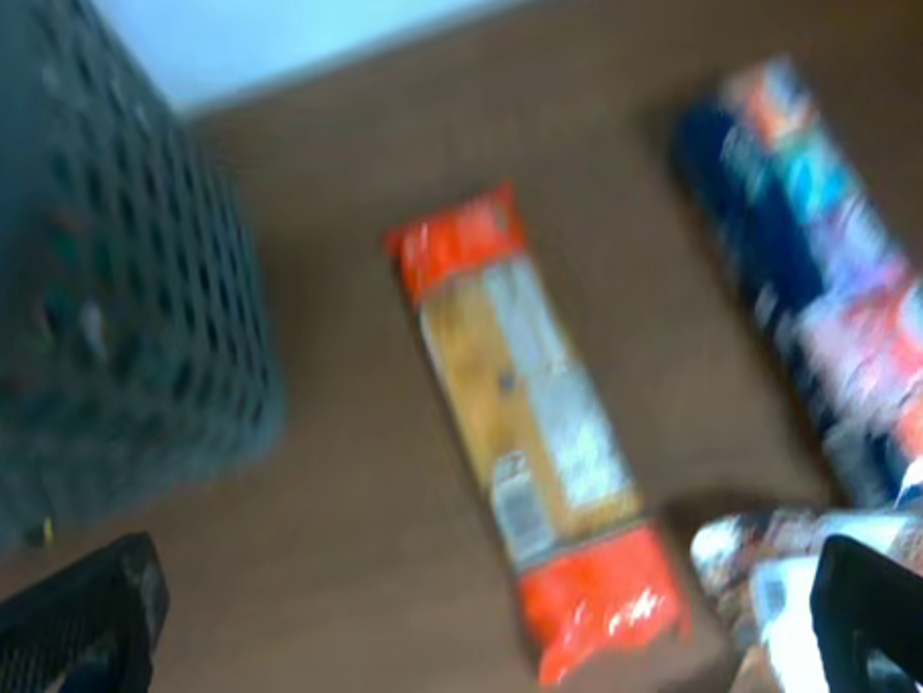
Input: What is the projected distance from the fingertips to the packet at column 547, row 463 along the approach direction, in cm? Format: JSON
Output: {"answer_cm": 24.3}
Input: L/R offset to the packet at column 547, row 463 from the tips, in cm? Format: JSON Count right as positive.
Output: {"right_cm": 3.1}
